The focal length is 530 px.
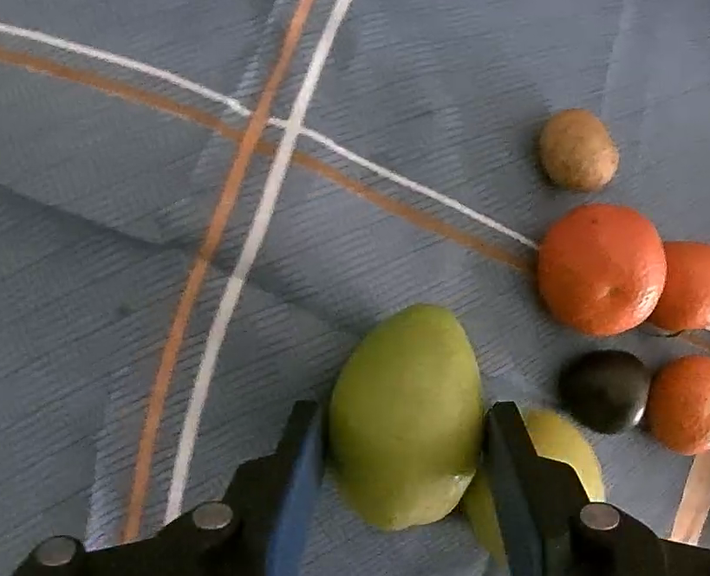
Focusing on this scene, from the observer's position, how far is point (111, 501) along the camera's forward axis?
4.66 inches

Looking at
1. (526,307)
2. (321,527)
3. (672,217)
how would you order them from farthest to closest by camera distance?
(672,217), (526,307), (321,527)

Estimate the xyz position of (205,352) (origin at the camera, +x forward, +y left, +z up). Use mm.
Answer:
(128, 37, -16)

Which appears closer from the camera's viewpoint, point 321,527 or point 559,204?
point 321,527

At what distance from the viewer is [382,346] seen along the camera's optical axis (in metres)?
0.123

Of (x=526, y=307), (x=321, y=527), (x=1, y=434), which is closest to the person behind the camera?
(x=1, y=434)

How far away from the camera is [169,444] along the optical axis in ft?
0.408

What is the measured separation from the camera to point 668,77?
183 millimetres

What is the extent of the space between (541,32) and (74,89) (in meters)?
0.151

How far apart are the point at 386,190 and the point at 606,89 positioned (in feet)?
0.326

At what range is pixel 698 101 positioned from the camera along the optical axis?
188mm

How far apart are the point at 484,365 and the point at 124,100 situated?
0.408 feet

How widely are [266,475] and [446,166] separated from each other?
0.100 meters

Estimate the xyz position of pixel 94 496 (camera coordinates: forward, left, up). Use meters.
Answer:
(0.117, 0.067, -0.053)

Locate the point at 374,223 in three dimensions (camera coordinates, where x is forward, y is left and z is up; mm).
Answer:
(143, -5, 17)

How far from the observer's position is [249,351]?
0.132 metres

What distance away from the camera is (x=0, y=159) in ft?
0.371

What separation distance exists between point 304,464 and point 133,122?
93mm

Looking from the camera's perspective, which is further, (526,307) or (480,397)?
(526,307)

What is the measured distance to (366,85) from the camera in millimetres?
144

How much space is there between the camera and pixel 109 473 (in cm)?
11.9

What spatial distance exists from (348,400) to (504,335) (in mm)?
59
